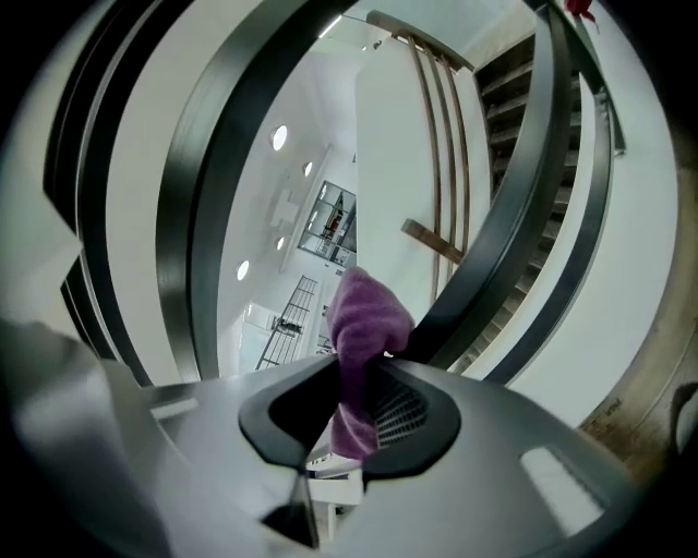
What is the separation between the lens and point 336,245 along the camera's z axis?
7.860 metres

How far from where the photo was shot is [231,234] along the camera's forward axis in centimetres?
411.8

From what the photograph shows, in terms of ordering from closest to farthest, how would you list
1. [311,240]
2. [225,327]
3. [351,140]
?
1. [225,327]
2. [351,140]
3. [311,240]

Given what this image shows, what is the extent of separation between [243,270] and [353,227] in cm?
531.0

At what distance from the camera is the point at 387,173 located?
133.9 centimetres

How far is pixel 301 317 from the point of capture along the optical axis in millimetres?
5574

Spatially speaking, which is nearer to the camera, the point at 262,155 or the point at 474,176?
the point at 474,176

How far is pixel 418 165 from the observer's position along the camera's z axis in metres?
1.294

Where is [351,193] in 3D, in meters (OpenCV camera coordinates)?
(-0.105, -3.574, 6.935)

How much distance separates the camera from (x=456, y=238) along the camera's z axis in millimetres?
1521

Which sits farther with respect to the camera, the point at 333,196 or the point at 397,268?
the point at 333,196

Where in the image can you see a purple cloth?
(360, 327)

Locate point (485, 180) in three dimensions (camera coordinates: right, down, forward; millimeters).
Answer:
(1334, -938, 1261)

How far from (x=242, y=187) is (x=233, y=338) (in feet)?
18.198

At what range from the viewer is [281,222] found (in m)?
5.913

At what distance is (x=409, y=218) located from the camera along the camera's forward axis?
1.487m

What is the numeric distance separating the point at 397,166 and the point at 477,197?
0.877 m

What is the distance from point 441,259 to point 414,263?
286mm
